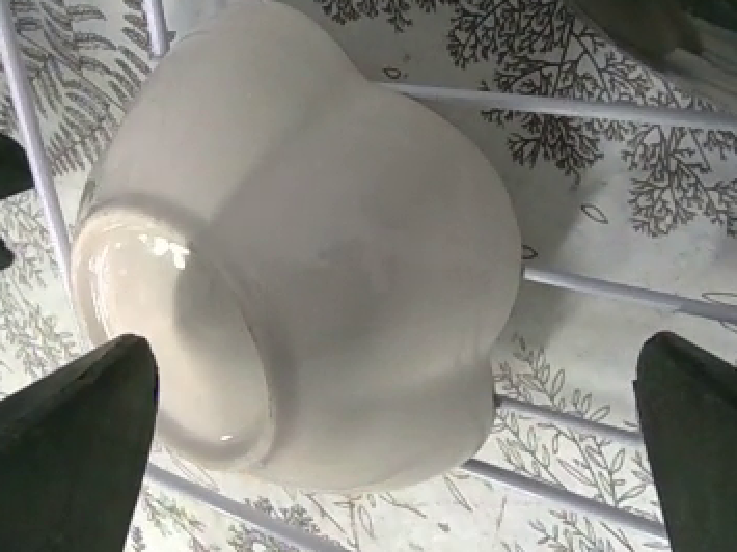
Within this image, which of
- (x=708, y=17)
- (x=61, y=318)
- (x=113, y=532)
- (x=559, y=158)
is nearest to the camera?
(x=708, y=17)

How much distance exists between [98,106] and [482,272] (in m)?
0.135

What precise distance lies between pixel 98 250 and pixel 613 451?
11.6 centimetres

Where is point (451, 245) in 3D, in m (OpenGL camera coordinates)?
(0.014, 0.005, -0.152)

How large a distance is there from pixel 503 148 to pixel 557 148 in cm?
1.2

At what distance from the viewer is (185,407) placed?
6.27 inches

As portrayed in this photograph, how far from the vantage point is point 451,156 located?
0.156m

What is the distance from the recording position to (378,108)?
153 millimetres

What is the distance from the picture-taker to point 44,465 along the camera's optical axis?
10.5 cm

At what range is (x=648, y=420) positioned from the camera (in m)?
0.142

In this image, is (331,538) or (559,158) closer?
(559,158)

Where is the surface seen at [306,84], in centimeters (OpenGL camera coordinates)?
(-1.0, 3.2, -14.9)

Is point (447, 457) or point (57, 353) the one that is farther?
point (57, 353)

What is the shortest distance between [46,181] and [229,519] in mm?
130

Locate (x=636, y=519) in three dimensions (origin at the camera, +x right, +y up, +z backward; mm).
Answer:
(59, -54, -199)

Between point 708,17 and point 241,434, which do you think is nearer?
point 708,17

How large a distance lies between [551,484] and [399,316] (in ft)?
0.278

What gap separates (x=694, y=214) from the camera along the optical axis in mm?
161

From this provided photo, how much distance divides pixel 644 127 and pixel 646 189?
0.040 ft

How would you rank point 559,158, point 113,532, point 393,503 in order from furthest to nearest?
1. point 393,503
2. point 559,158
3. point 113,532

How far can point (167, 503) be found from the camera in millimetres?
319

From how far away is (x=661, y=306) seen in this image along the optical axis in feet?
0.561

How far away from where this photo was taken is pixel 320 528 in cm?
27.3
